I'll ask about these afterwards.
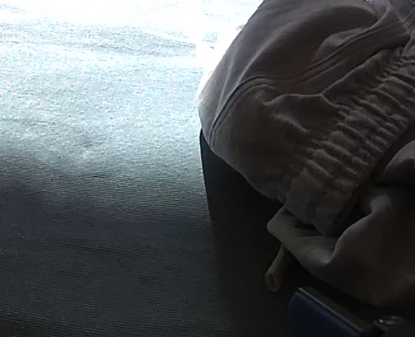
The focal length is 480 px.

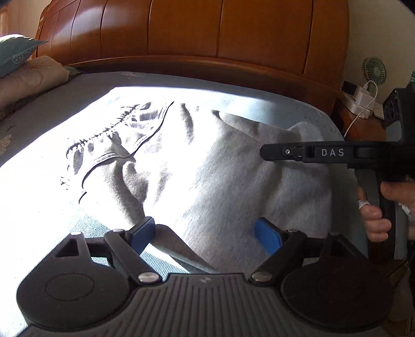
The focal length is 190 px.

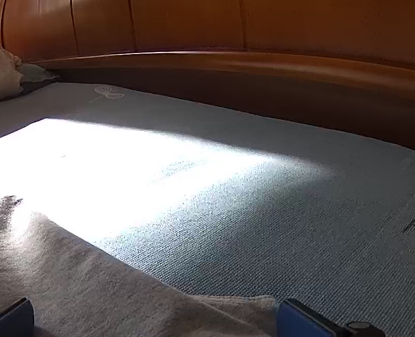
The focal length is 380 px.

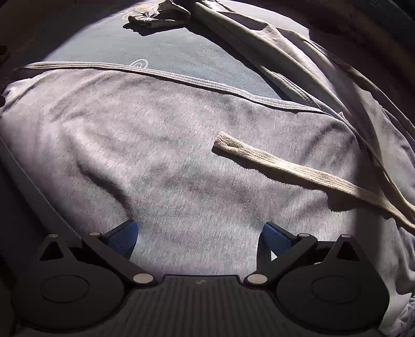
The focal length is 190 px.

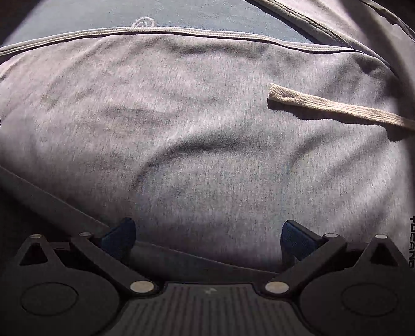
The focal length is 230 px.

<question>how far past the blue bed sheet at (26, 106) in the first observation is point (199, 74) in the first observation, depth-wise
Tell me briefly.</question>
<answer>Looks like 4.7 cm.</answer>
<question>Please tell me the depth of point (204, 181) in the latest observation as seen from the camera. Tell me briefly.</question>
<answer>15.3 cm from the camera.</answer>
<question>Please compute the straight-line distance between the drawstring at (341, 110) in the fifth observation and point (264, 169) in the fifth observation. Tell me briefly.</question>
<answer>The distance is about 9.2 cm.</answer>
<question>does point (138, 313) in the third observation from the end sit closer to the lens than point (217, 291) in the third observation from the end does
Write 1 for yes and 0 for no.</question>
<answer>1</answer>
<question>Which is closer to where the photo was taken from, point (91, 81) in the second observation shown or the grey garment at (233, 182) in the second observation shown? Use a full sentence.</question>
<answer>The grey garment at (233, 182) in the second observation shown is nearer.</answer>
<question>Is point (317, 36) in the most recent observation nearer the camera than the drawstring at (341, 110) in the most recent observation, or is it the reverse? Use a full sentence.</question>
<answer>The drawstring at (341, 110) in the most recent observation is closer.</answer>
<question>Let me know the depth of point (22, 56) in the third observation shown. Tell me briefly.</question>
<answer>123.7 cm or so.</answer>
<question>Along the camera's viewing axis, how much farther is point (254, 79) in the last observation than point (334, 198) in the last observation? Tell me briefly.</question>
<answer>Approximately 3.7 cm.</answer>
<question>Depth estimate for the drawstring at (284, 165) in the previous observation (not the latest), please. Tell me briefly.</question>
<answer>Close to 16.2 cm.</answer>
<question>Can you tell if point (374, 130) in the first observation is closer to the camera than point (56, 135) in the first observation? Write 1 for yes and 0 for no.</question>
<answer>1</answer>
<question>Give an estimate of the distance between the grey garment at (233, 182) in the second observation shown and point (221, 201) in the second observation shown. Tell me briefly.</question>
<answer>~2.6 cm</answer>
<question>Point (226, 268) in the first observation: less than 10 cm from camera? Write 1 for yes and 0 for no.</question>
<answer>0</answer>
